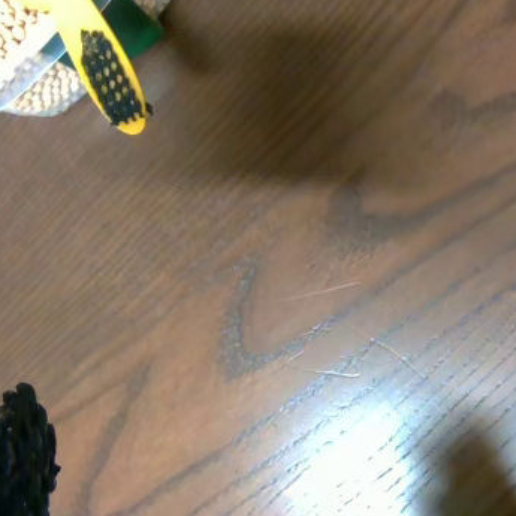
Can you confirm the yellow scoop at pixel column 45, row 0 lies to the right of the end effector?
A. Yes B. No
B. No
What is the forward (approach-axis) distance from the jaw tips to the yellow scoop at pixel column 45, row 0?
A. 17.0 cm B. 10.7 cm C. 6.7 cm D. 4.2 cm
A. 17.0 cm
Gripper vs the yellow scoop at pixel column 45, row 0 in the camera picture: move up or move down to point straight at it?
A. up B. down
A. up
